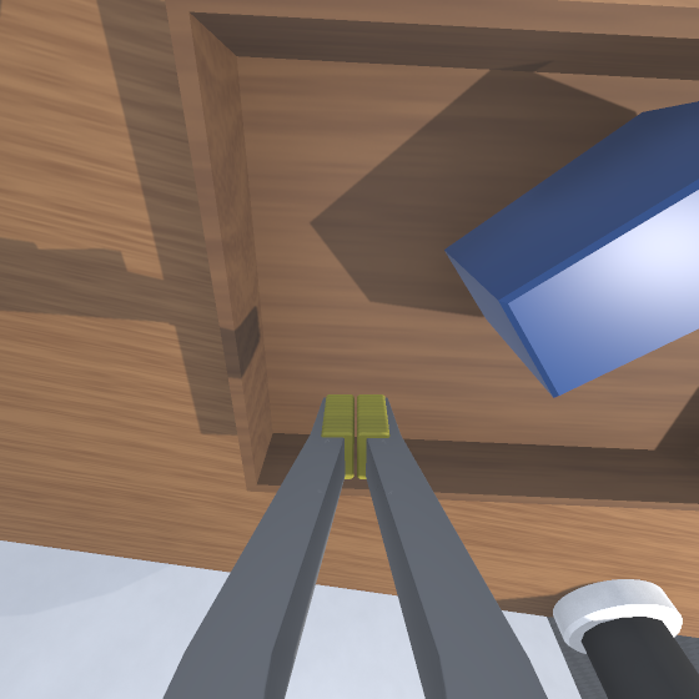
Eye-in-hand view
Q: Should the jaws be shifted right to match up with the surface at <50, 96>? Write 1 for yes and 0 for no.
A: 0
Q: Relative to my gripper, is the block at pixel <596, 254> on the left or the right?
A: Right!
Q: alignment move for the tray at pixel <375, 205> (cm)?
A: Shift 0.7 cm right and 5.5 cm up.
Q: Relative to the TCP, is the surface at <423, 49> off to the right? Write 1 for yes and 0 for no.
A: 1
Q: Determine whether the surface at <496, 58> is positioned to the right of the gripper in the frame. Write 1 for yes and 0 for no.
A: 1
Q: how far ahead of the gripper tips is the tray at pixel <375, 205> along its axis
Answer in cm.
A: The tray at pixel <375, 205>: 6.0 cm.
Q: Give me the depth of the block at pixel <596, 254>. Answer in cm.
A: I'd estimate 7.6 cm.
